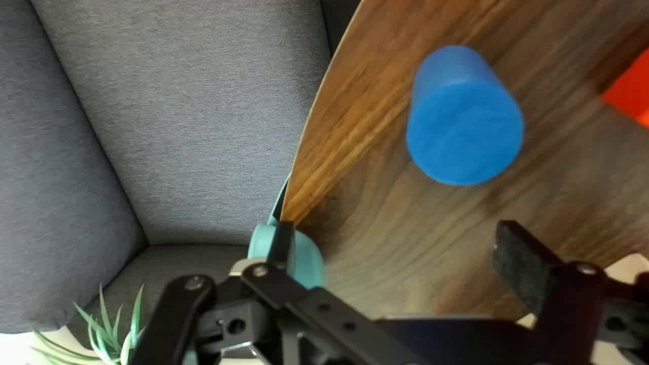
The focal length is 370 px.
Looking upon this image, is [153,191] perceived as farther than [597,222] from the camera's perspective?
Yes

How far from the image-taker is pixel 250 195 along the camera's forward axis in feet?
2.929

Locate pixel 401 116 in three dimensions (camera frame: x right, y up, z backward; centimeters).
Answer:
(3.1, 2.8, -15.2)

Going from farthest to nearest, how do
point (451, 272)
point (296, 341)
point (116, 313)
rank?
point (116, 313) > point (451, 272) > point (296, 341)

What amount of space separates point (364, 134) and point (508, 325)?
0.300 feet

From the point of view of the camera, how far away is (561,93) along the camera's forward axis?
13.9cm

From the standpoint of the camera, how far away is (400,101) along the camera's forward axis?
0.490ft

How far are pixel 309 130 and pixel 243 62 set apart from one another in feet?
2.086

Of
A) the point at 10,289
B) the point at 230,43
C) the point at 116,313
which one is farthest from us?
the point at 116,313

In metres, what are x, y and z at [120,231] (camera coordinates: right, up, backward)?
(-0.550, -0.123, -0.990)

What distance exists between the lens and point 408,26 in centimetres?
13.7

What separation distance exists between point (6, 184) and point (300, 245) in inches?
34.14

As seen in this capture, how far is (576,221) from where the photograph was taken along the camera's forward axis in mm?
161

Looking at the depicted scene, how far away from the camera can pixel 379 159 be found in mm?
164

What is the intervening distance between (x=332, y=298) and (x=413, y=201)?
0.288 feet

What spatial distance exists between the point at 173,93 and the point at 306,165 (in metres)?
0.741

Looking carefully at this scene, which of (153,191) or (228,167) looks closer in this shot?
(228,167)

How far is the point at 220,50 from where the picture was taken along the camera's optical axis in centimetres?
73.6

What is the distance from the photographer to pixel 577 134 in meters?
0.145

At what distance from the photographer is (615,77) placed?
13.2 centimetres

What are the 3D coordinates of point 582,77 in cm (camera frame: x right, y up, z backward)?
(9.3, 3.9, -13.5)

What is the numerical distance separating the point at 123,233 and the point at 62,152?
26.3 centimetres

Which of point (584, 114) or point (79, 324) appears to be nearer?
point (584, 114)
